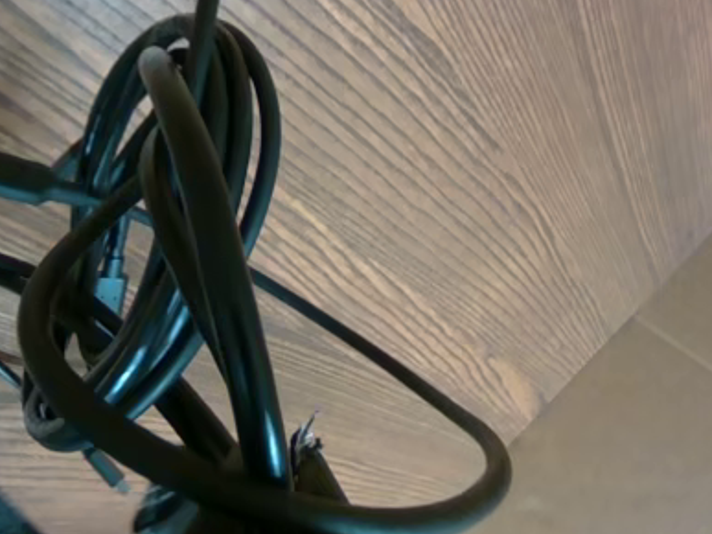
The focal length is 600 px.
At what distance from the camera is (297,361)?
1.444ft

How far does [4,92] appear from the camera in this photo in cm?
22.0

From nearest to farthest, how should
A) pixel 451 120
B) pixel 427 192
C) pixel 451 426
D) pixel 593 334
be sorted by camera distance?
pixel 451 120 → pixel 427 192 → pixel 451 426 → pixel 593 334

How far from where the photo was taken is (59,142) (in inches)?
9.63

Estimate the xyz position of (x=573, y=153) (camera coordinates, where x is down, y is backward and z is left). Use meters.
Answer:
(-0.092, -0.505, -0.173)

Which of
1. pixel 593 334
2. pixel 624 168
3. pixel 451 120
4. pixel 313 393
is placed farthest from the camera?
pixel 593 334

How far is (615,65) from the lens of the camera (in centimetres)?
47.1

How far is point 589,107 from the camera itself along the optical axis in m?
0.48

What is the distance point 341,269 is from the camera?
1.347ft

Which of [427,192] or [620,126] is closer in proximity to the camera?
[427,192]

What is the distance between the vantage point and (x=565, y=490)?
80.1cm

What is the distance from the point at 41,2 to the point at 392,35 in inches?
7.04

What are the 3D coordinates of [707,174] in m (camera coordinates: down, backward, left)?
(-0.103, -0.703, -0.384)

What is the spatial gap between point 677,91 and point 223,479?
590 mm

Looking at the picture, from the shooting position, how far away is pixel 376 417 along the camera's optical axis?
0.56m

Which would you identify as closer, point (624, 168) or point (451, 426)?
point (624, 168)

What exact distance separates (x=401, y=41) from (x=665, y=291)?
25.38 inches

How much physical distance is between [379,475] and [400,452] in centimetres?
3.5

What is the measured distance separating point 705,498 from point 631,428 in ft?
0.34

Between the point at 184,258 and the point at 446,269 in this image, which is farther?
the point at 446,269

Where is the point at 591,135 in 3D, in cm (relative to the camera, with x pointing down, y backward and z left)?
(-10.7, -50.7, -18.9)

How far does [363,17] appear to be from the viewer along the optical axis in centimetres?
30.6

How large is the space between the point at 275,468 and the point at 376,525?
0.01m
